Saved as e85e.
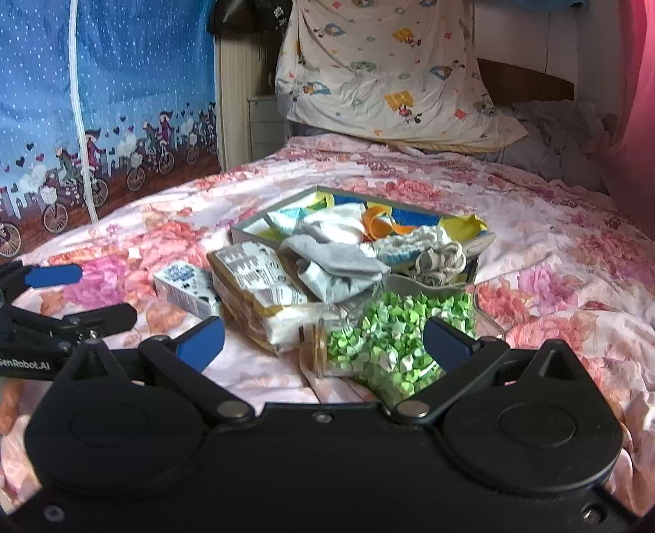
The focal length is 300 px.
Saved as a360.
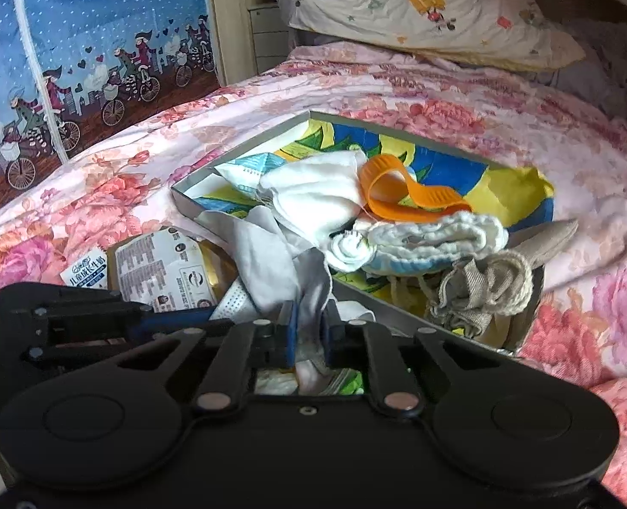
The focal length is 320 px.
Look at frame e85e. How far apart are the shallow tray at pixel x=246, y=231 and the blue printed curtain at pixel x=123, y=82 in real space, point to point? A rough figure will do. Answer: Somewhere around 91 centimetres.
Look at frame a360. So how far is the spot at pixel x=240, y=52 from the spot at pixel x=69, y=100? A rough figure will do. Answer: It comes to 87 centimetres.
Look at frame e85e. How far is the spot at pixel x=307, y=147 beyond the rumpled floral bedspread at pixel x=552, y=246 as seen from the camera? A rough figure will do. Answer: 59 centimetres farther.
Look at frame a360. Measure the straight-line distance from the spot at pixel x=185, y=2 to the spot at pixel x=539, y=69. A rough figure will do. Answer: Roughly 123 centimetres in a straight line.
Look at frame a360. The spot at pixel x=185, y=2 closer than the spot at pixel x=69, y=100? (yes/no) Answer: no
